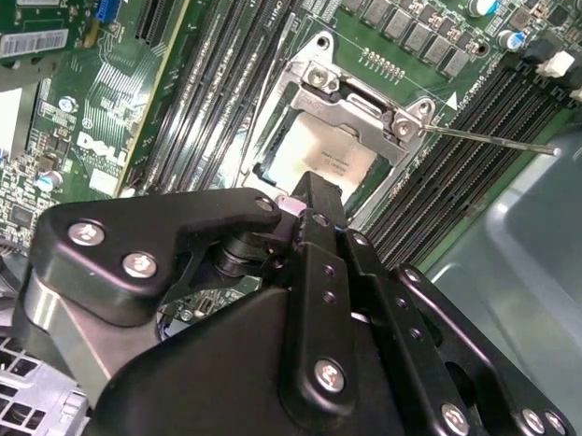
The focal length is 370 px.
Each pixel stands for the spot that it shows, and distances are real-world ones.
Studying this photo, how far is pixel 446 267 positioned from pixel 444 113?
0.287 feet

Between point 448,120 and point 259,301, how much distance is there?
14.1 centimetres

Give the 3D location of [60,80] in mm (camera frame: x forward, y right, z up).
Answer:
(173, -110, 65)

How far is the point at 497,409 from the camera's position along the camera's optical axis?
0.087m

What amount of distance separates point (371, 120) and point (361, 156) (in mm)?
20

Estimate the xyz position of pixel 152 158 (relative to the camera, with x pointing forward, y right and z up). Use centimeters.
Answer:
(18.6, -7.0, 3.0)

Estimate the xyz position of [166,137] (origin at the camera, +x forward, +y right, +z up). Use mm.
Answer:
(182, -61, 40)

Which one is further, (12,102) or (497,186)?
(497,186)

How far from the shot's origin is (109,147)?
0.189 m

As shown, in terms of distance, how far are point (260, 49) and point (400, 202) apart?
0.341 feet

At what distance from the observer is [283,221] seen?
127mm

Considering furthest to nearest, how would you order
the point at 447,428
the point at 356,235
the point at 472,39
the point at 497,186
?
the point at 497,186 > the point at 472,39 > the point at 356,235 > the point at 447,428

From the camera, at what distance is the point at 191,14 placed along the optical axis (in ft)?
0.451

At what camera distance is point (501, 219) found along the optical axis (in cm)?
19.3

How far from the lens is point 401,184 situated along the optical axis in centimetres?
19.4

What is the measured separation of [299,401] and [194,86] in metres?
0.150

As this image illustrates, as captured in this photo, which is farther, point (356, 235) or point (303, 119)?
point (303, 119)

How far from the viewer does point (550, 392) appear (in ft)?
0.433

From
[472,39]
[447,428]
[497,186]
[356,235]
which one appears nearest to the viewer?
[447,428]

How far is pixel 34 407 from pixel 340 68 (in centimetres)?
26.2

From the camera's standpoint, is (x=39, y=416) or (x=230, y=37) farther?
(x=39, y=416)

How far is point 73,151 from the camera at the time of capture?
0.191 m

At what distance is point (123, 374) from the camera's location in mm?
57
